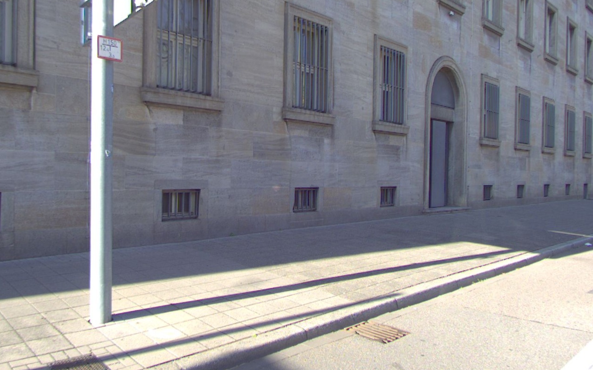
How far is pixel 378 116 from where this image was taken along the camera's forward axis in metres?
12.3

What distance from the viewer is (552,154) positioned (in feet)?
75.3

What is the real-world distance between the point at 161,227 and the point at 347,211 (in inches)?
204

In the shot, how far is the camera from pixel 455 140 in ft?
53.7

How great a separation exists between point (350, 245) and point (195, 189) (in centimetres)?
293

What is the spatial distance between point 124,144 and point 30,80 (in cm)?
168

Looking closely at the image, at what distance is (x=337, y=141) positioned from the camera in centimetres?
1123

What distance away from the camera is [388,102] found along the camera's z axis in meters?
13.5

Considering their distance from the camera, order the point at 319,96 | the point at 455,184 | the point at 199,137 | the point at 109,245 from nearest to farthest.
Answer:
the point at 109,245
the point at 199,137
the point at 319,96
the point at 455,184

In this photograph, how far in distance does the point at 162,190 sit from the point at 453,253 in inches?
198

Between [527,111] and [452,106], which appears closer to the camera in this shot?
[452,106]

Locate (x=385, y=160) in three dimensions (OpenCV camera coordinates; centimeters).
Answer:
(233, -63, 1274)

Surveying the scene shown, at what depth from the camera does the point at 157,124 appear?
7580mm

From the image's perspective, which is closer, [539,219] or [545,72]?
[539,219]

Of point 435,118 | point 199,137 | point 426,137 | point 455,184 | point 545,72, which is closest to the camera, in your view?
point 199,137

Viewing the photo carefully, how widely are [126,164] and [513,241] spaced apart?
7.76 metres

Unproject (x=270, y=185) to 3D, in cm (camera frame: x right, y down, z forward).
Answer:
(-56, 1, 958)

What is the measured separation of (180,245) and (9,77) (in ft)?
11.5

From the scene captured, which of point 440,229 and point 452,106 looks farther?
point 452,106

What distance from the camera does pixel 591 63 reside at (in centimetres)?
2821

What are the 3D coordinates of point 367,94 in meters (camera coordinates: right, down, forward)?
(1.78, -2.21, 12.05)

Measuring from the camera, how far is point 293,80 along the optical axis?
1035 cm

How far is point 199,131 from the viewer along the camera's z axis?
822cm
